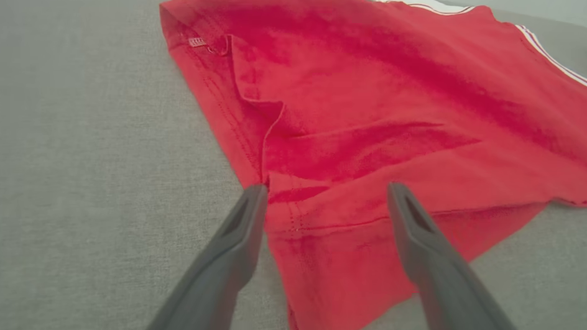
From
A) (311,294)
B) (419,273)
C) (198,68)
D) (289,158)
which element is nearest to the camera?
(419,273)

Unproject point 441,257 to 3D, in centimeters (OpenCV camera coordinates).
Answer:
(3.5, 2.2, 7.0)

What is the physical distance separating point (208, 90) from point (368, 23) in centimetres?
13.9

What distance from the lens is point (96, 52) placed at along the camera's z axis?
0.846 ft

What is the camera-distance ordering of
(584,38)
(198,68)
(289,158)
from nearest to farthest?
(289,158)
(198,68)
(584,38)

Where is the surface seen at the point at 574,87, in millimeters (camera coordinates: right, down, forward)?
(305, -86, 297)

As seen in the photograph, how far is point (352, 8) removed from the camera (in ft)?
0.816

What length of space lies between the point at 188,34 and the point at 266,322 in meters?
0.218

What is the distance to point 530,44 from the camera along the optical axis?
13.86 inches

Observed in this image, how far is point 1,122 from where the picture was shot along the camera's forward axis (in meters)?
0.209

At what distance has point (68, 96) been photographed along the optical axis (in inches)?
8.89

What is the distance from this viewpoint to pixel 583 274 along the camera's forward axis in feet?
0.638

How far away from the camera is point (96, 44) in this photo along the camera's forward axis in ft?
0.871

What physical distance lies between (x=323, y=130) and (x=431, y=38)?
129 mm

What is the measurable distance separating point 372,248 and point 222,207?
0.298 ft

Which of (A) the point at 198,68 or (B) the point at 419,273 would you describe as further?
(A) the point at 198,68

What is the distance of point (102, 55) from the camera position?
25.7 centimetres

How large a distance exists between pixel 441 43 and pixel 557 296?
0.692 feet

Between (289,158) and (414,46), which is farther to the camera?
(414,46)

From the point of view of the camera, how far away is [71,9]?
300 mm

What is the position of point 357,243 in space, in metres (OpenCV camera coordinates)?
(0.037, 0.046, 0.175)

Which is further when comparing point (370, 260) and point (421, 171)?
point (421, 171)

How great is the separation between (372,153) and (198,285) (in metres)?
0.166
